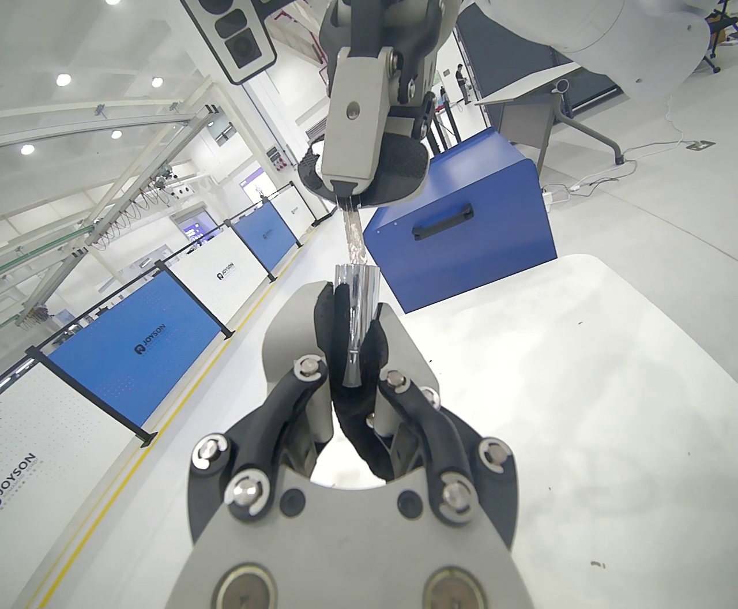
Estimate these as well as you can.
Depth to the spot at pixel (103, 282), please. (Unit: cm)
about 459.0 centimetres
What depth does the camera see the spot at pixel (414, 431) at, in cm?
about 7.4 centimetres
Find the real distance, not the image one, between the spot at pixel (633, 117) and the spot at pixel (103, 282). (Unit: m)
about 7.485 metres
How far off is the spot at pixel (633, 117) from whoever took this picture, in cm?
about 234.4 centimetres
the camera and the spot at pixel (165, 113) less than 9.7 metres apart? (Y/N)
Y
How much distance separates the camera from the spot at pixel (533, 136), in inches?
about 83.7 inches
